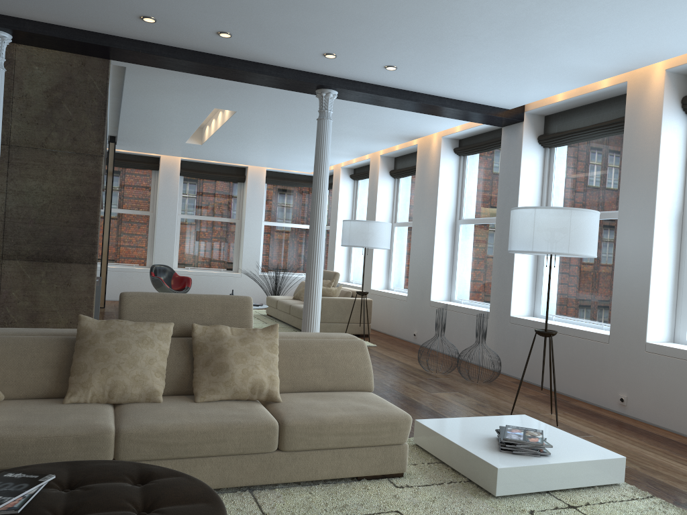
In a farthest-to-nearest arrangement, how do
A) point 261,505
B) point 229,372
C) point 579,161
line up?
point 579,161 → point 229,372 → point 261,505

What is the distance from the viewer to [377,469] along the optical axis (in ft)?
10.7

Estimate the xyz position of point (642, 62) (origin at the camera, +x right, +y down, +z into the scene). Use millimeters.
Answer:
(2469, -1610, 4914)

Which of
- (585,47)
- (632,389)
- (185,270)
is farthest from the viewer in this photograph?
(185,270)

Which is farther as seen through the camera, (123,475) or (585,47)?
(585,47)

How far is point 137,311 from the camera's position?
345cm

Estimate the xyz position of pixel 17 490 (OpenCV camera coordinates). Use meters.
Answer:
(-1.08, 0.78, 1.98)

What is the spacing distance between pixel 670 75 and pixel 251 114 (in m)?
4.85

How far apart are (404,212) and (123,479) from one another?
827cm

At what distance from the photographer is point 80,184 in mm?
5462

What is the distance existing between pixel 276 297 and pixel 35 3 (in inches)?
270

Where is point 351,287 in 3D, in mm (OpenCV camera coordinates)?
(144, 559, 11141)

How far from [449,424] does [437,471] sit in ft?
1.51

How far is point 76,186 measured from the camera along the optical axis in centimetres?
545

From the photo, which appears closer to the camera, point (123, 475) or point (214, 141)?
point (123, 475)

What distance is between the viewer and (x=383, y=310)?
9814 mm

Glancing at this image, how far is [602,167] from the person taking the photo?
6.12m

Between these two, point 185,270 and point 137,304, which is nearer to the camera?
point 137,304

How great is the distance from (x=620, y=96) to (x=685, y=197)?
1280mm

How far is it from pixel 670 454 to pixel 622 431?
0.53 m

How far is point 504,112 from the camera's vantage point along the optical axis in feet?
21.8

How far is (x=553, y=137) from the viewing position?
21.5ft

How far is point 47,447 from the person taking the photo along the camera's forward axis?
2.64 metres
